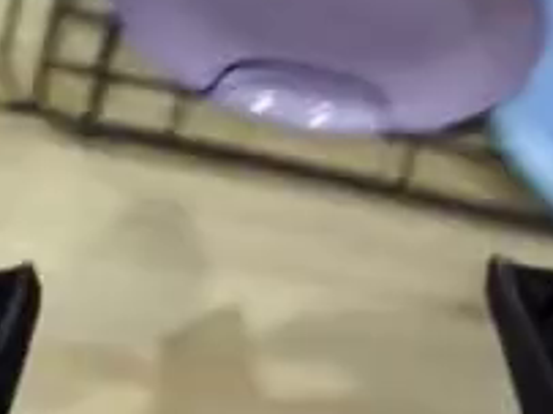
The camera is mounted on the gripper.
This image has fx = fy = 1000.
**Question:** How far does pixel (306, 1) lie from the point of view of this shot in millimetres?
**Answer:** 400 mm

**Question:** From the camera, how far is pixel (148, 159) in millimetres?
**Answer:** 470 mm

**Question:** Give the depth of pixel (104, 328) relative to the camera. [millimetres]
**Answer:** 456 mm

